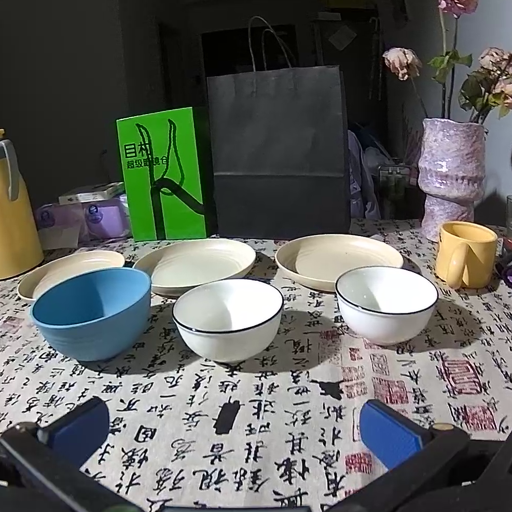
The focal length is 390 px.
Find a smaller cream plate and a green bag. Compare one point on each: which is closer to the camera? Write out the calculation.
Smaller cream plate: pixel (317, 261), depth ≈ 63.2 cm
Green bag: pixel (164, 148), depth ≈ 72.4 cm
Compare the depths: 63.2 < 72.4
Answer: smaller cream plate
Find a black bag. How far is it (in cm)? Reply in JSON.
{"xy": [279, 125], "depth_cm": 64.3}
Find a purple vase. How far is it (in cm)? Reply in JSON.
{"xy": [452, 162], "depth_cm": 58.7}
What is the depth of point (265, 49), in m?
3.821
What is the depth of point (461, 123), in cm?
54.4
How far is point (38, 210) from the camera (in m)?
0.853
